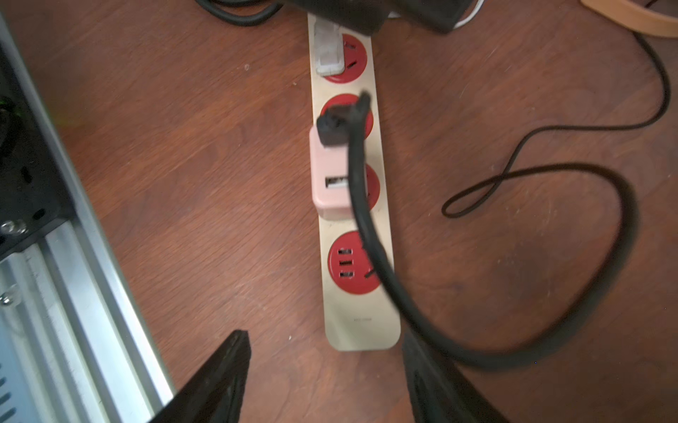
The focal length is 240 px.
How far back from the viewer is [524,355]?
16.2cm

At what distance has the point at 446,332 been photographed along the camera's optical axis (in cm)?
16.6

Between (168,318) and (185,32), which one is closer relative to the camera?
(168,318)

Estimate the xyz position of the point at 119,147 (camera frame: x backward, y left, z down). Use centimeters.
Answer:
(-19.9, 17.4, -4.7)

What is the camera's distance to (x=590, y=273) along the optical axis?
6.64 inches

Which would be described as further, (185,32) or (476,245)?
(185,32)

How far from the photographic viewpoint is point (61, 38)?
0.716 feet

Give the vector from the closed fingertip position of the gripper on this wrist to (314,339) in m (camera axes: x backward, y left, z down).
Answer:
(-0.073, 0.010, 0.036)

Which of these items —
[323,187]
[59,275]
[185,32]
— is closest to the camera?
[323,187]

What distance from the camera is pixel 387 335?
14.0 centimetres

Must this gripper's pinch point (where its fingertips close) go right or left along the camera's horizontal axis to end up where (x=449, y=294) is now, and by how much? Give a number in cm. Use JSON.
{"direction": "right", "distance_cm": 8.7}

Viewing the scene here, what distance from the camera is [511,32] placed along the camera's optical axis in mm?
201

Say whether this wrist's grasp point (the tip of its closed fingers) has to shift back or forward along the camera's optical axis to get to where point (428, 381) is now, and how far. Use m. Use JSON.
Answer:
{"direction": "back", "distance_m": 0.017}

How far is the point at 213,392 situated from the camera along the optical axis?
2.52 inches

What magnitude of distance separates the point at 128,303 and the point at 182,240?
58 mm

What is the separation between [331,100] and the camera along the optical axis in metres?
0.163

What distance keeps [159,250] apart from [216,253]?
46 mm

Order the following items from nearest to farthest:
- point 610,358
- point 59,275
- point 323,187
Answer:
1. point 323,187
2. point 610,358
3. point 59,275

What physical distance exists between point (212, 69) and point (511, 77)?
25.1 cm

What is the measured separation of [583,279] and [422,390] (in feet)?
0.562

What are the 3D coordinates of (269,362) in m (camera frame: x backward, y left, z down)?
(-0.168, 0.041, 0.102)

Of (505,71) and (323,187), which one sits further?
(505,71)

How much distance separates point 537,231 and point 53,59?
0.429m

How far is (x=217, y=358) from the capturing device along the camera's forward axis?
75 mm

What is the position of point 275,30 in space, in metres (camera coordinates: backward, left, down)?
(-0.210, 0.046, -0.146)

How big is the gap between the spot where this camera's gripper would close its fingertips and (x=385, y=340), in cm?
6.0

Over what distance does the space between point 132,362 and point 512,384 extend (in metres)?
0.267
